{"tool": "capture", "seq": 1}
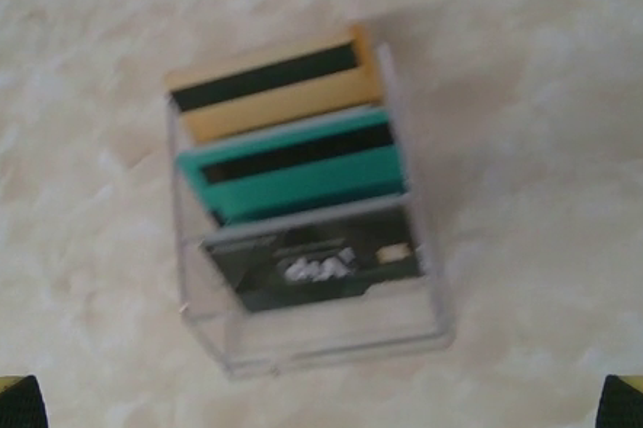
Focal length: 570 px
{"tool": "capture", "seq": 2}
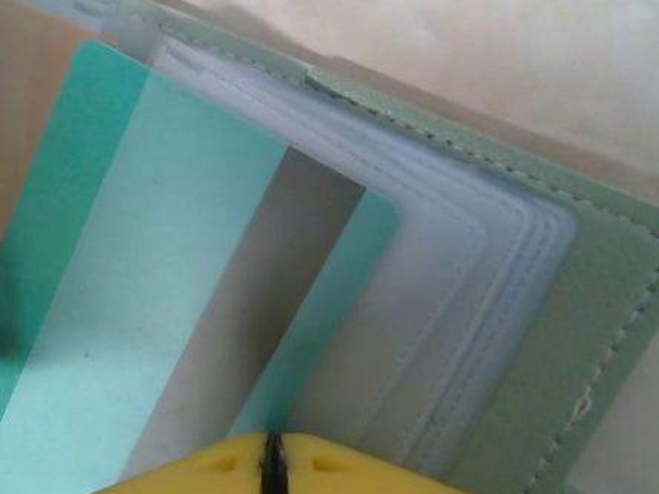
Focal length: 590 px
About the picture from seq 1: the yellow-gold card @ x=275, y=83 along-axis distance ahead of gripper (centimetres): 17.1
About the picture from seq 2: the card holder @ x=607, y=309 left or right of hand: right
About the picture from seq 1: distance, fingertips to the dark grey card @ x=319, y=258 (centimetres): 14.7
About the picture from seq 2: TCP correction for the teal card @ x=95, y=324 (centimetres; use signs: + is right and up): [-3.0, +1.8]
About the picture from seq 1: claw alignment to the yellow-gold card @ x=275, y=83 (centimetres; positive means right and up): [-1.8, +0.6]
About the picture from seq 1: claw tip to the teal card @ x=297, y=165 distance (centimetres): 15.6
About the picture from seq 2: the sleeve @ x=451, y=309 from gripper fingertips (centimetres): 3.7
